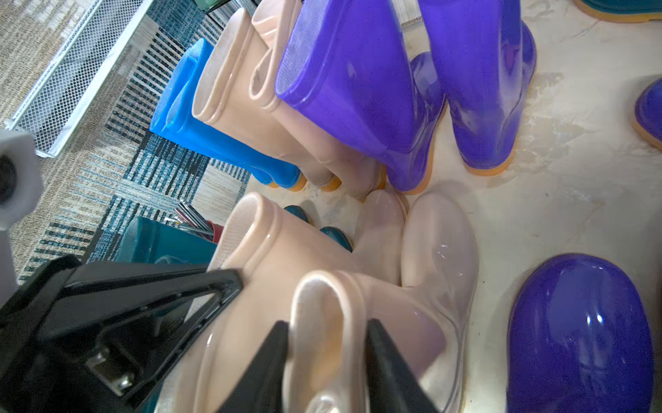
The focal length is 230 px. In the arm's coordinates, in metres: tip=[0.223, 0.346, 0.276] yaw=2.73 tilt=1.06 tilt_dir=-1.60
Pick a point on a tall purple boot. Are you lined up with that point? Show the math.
Tall purple boot: pixel (348, 79)
Where the gripper would land, going straight down: (328, 336)
Offset right in the picture ≈ -0.002 m
Offset up in the picture ≈ 0.184 m
Picture right, in the arm's axes = (cos(yaw), sin(yaw)) = (cos(2.73), sin(2.73)) = (-0.916, 0.400)
Picture up, in the arm's axes = (-sin(yaw), cos(yaw)) = (-0.400, -0.916)
Move = offset right × picture right + offset up × picture up = -0.002 × (-0.916, 0.400) + 0.184 × (-0.400, -0.916) = (-0.072, -0.169) m
Goal = tip + move = (0.223, 0.346) + (-0.072, -0.169) = (0.151, 0.177) m
Distance to move = √((-0.072)² + (-0.169)²) = 0.184 m
Lined up (within 0.02 m)? 0.184 ≥ 0.02, so no
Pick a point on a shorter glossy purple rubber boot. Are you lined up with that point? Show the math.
Shorter glossy purple rubber boot: pixel (580, 350)
Where the gripper would land, going straight down: (328, 336)
Offset right in the picture ≈ 0.110 m
Offset up in the picture ≈ -0.008 m
Picture right, in the arm's axes = (cos(yaw), sin(yaw)) = (cos(2.73), sin(2.73)) = (-0.916, 0.400)
Picture up, in the arm's axes = (-sin(yaw), cos(yaw)) = (-0.400, -0.916)
Move = offset right × picture right + offset up × picture up = 0.110 × (-0.916, 0.400) + (-0.008) × (-0.400, -0.916) = (-0.098, 0.051) m
Goal = tip + move = (0.223, 0.346) + (-0.098, 0.051) = (0.125, 0.397) m
Distance to move = √((-0.098)² + 0.051²) = 0.110 m
Lined up (within 0.02 m)? 0.110 ≥ 0.02, so no
